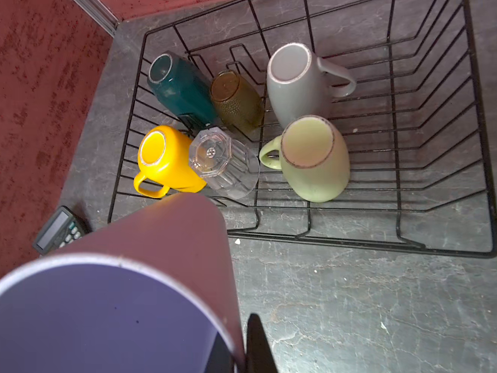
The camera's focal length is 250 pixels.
Operator: Suppose the photo fades out column by column, beginning on the right. Is the dish rack at (388, 21) gone before the middle of the picture?
Robot: yes
Operator: To slide the yellow mug at (164, 148) away from the centre of the photo, which side of it should I push, right or left?
Robot: right
Operator: Which way should the gripper drift, left or right, to bump into the dish rack at (388, 21)?
Robot: right
